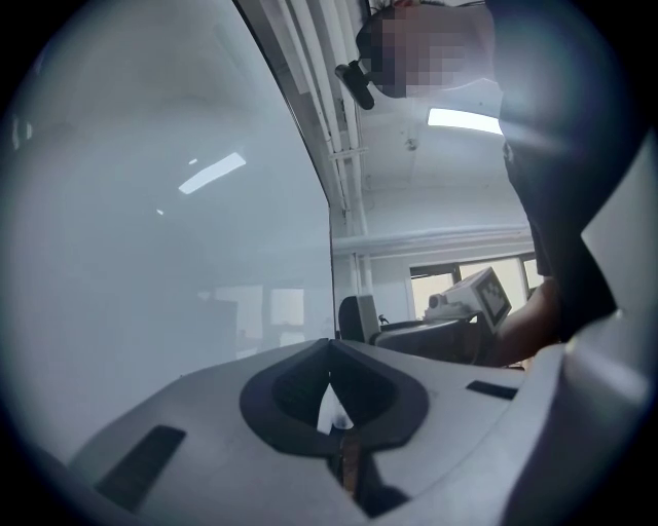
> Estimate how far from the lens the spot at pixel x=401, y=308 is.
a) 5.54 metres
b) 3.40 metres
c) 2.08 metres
c) 2.08 metres
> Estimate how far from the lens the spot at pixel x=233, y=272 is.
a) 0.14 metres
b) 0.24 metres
a) 0.14 metres
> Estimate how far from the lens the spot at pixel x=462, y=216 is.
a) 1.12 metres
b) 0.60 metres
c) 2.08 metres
c) 2.08 metres
